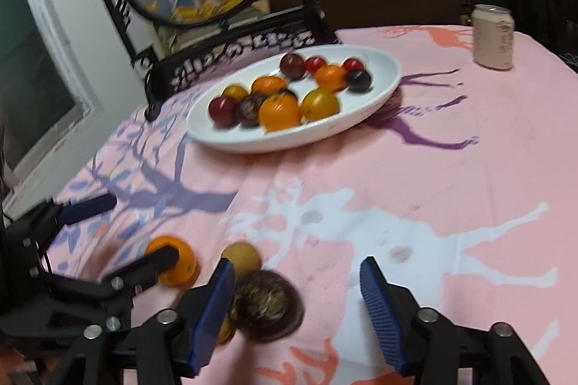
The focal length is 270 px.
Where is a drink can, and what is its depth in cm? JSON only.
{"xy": [492, 23], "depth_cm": 23.4}
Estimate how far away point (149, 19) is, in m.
0.374
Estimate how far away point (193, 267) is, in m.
0.172
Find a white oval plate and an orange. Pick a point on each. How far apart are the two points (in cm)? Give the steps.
White oval plate: pixel (384, 68), depth ≈ 28.1 cm
Orange: pixel (279, 112), depth ≈ 23.5 cm
Difference in the image plane ≈ 13.8 cm
Depth difference = 28.1 − 23.5 = 4.6 cm
Straight-line distance = √(difference in the image plane² + depth difference²) = √(13.8² + 4.6²) = 14.5 cm
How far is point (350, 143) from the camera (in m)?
0.235
